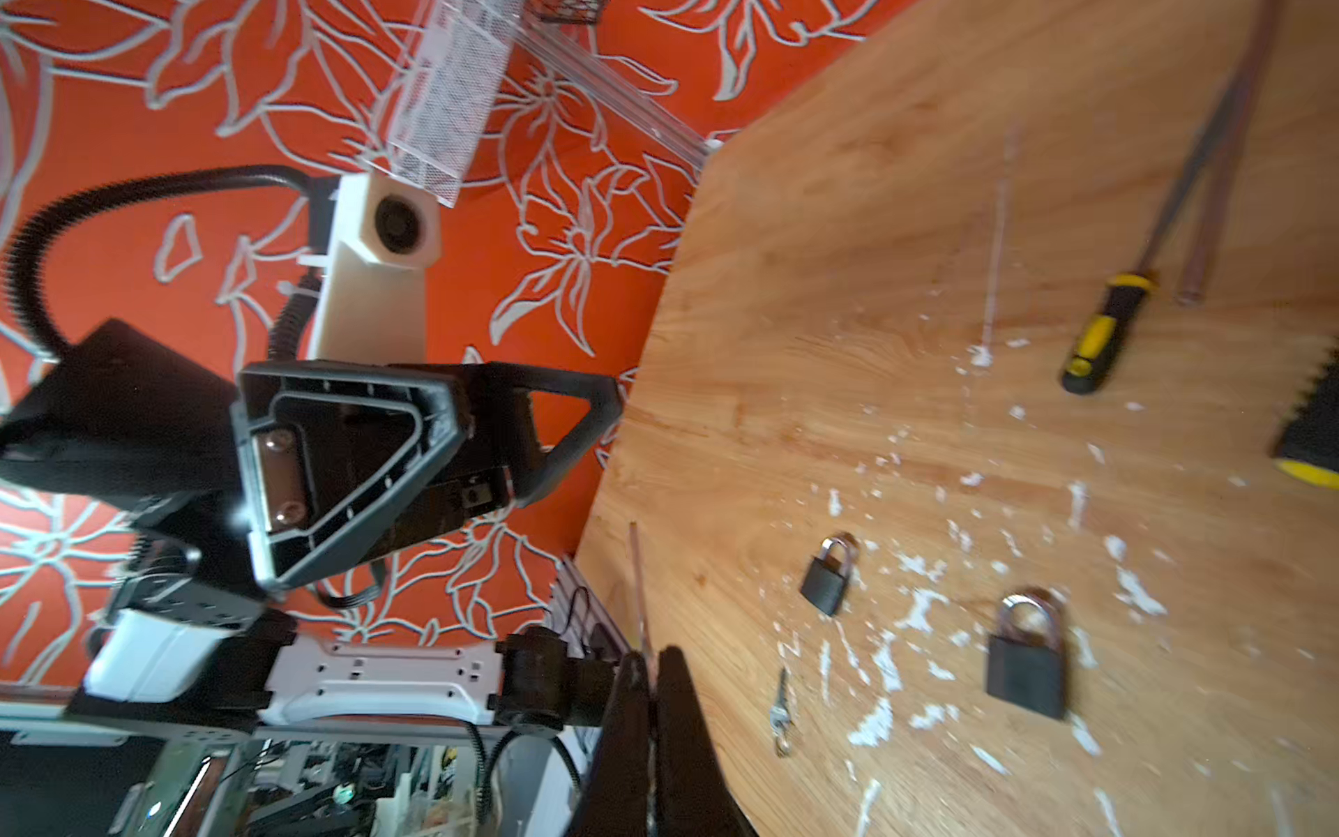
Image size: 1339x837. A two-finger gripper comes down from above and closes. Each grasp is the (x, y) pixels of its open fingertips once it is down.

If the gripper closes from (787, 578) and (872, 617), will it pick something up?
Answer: Yes

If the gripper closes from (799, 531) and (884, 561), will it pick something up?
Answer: No

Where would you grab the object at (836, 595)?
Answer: [[815, 619], [842, 552]]

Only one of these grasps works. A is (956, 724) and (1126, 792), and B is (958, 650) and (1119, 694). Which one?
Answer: B

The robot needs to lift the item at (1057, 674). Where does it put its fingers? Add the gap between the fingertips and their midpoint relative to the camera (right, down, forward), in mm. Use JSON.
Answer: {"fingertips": [[971, 655], [1098, 697]], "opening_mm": 54, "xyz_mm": [189, 127, 236]}

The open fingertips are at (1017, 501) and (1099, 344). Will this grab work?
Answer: No

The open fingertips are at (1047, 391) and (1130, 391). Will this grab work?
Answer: Yes

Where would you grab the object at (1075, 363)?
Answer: [[1074, 333], [1153, 342]]

